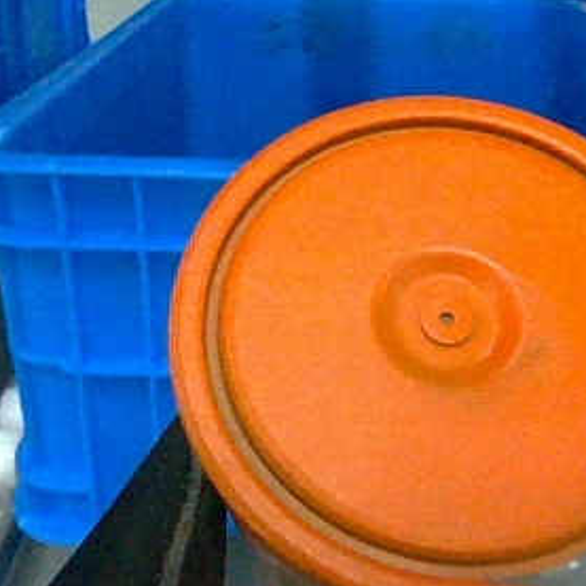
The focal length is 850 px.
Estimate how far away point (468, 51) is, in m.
0.670
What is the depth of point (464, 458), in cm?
6.3
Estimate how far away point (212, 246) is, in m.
0.067
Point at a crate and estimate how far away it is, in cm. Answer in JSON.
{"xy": [96, 174], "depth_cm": 26.7}
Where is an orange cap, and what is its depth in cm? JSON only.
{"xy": [434, 301], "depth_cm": 6.5}
